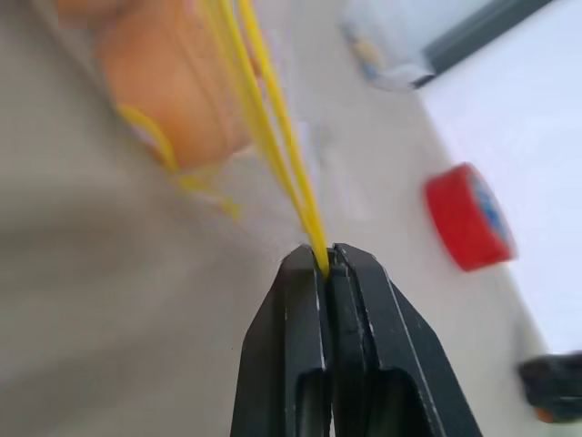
the spot at pixel (155, 122) vs the spot at pixel (386, 327), which is further away Answer: spot at pixel (155, 122)
Where along the depth axis is the spot at pixel (118, 195), counting from the camera? [cm] Leave out the unit. Answer: 11.5
Which of the spot at pixel (128, 129) and the spot at pixel (276, 281) is at the front, depth-wise? Answer: spot at pixel (276, 281)
Work out how far the spot at pixel (526, 23) is from the camera's viewpoint. [cm] Leave out the unit. Answer: 58.6
How far into the scene is the spot at pixel (579, 394), counting from the camera? [cm] Leave out the unit. Answer: 32.1
Calculate the distance from the spot at pixel (386, 327) to the spot at pixel (579, 394). [cm] Leave out the unit. Answer: 38.4
